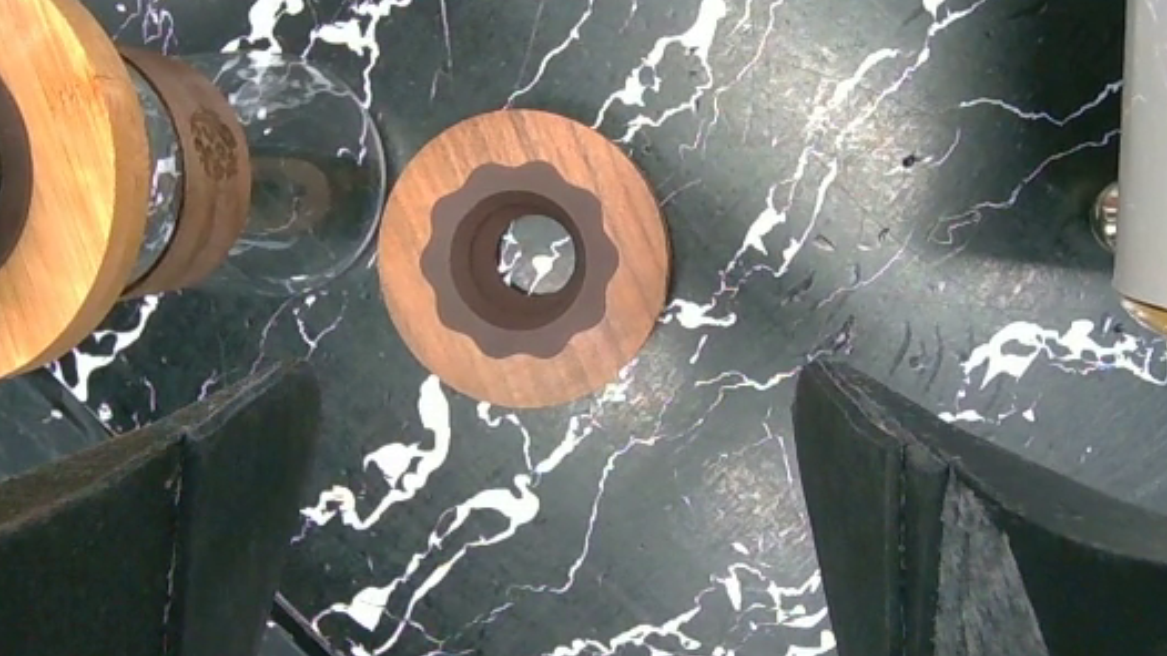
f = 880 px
the wooden disc at 509,147 width across ... 99 mm
